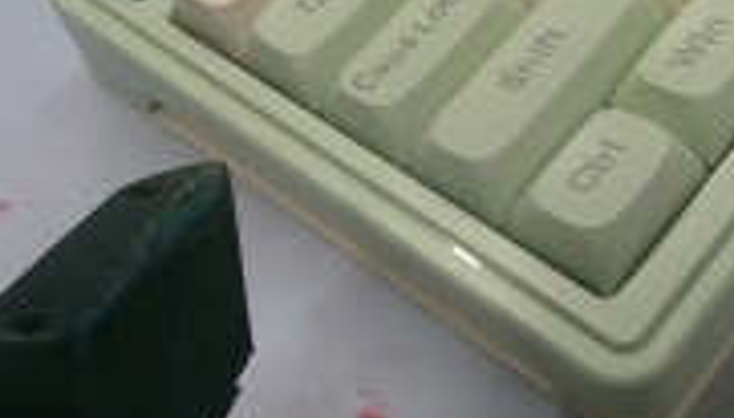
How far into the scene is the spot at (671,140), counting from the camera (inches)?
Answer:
4.4
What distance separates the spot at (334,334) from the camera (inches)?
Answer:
5.9
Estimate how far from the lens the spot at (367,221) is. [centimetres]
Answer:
13.1
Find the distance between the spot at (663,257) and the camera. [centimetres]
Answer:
10.9
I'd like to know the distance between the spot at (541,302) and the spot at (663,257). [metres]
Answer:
0.017
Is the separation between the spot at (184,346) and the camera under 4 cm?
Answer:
no
